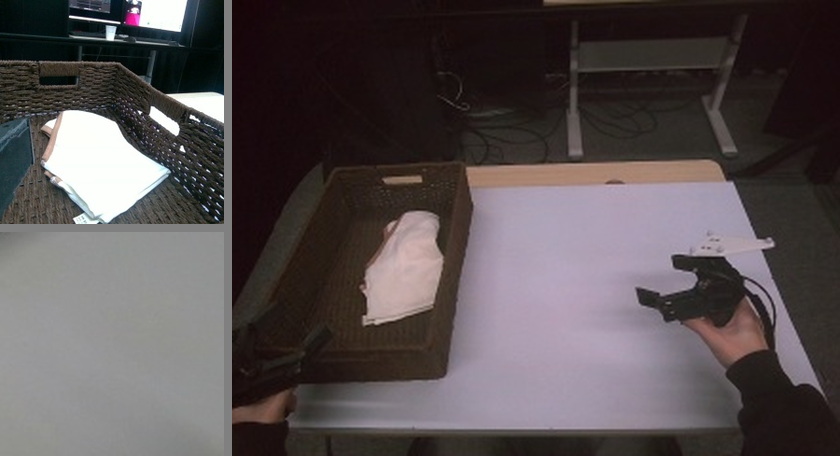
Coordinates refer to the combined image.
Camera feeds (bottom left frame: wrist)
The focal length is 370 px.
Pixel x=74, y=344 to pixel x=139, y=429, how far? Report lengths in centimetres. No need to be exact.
9 centimetres
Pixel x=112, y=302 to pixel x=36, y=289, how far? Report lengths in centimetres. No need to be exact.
7 centimetres
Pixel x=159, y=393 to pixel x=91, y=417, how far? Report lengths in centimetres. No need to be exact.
5 centimetres
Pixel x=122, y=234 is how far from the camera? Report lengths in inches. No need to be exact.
15 inches
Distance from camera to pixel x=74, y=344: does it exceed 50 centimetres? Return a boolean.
false
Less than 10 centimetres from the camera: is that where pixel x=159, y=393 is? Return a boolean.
false
